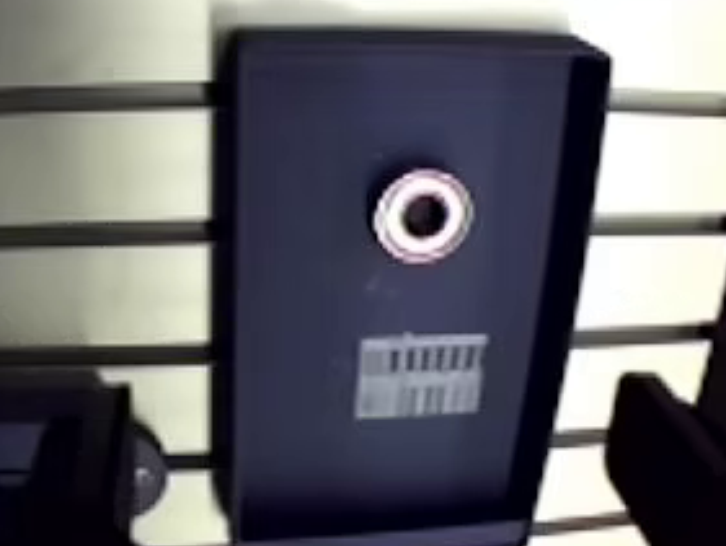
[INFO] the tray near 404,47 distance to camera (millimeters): 316
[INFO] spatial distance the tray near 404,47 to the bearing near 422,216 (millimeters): 65
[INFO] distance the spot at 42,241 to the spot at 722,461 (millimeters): 263
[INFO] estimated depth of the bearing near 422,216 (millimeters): 355
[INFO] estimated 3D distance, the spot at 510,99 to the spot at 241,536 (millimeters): 198
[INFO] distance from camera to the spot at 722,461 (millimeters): 144
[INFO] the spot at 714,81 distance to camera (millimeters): 366
